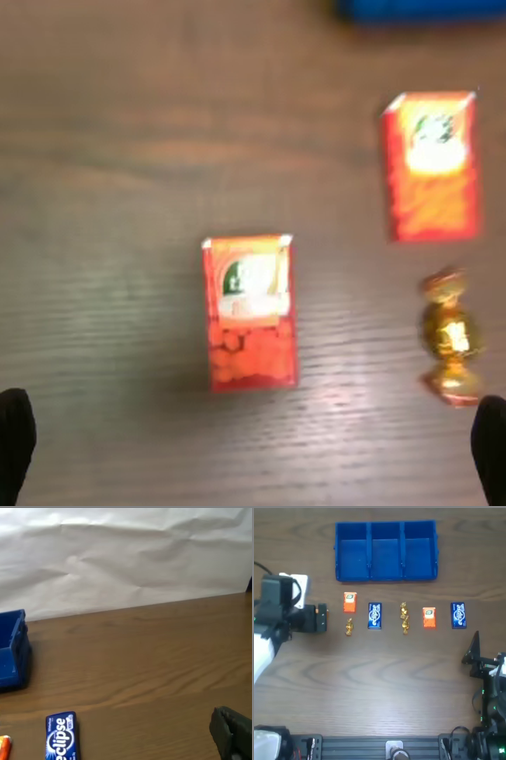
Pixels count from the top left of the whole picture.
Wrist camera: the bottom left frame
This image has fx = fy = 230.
- How much must you move, and which ways, to put your fingers on the blue pack at pixel x=61, y=735?
A) left 5.5 cm; up 15.6 cm; forward 10.6 cm
B) right 5.5 cm; up 15.6 cm; forward 10.6 cm
C) left 5.5 cm; down 15.6 cm; forward 10.6 cm
D) right 5.5 cm; down 15.6 cm; forward 10.6 cm
- C
